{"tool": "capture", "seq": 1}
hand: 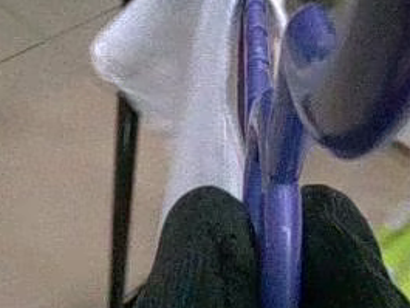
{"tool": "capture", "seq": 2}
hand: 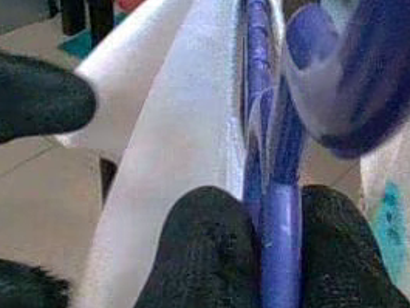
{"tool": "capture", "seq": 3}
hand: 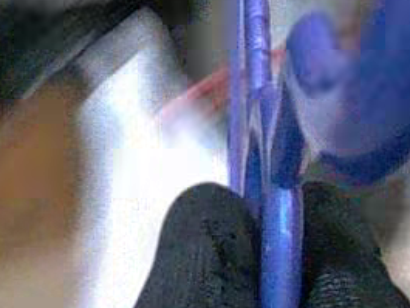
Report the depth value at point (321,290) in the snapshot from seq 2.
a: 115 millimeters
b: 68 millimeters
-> b
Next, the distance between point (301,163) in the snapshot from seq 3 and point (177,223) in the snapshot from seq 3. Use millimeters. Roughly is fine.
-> 18 millimeters.
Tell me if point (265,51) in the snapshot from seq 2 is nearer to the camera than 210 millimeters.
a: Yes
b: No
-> a
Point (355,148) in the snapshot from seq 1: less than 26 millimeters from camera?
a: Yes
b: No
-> b
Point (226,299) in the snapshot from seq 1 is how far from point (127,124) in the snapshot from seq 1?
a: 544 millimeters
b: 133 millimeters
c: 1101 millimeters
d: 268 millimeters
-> a
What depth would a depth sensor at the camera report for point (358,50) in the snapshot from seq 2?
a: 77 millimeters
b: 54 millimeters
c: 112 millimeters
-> b
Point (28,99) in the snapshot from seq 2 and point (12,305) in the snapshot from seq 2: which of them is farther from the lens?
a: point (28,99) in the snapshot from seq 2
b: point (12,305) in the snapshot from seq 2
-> a
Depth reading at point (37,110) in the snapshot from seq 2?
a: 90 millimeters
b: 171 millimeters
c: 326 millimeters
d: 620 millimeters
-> b
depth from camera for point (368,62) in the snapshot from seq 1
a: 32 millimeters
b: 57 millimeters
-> b
